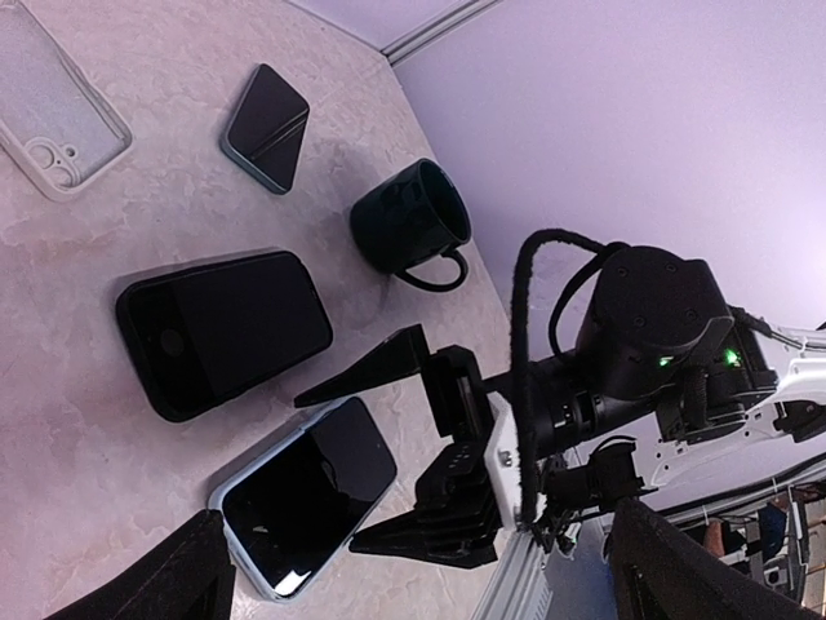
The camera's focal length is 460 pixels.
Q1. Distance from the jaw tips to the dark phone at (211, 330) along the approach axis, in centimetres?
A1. ~14.6cm.

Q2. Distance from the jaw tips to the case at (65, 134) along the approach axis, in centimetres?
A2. ~15.3cm.

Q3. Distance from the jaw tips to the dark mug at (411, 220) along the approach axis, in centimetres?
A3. ~31.9cm.

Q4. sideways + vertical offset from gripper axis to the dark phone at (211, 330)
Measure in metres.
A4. Left by 0.114m, then down by 0.027m.

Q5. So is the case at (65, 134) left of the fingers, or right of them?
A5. Left.

